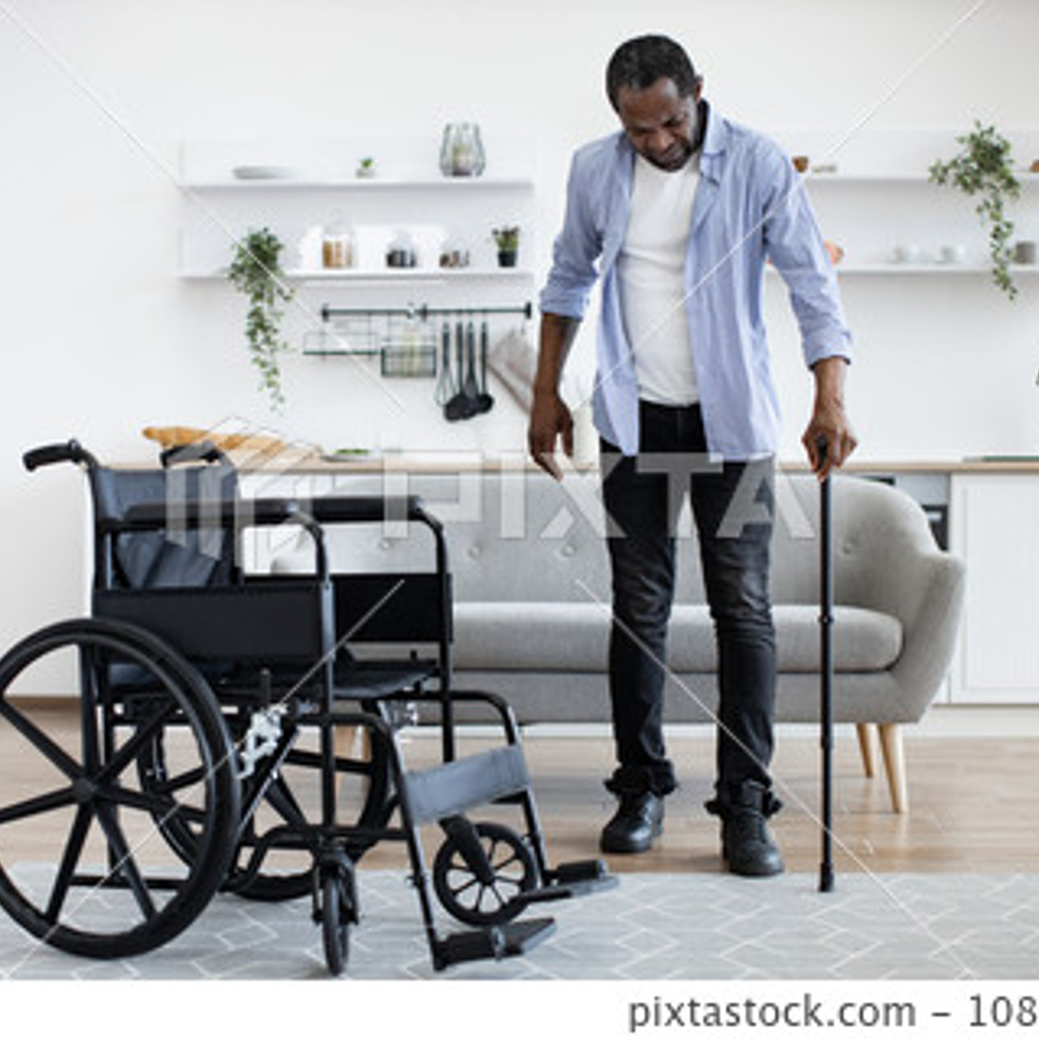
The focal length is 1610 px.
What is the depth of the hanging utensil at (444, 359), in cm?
502.3
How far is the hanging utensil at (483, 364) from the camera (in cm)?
501.4
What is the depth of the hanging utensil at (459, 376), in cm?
500.4
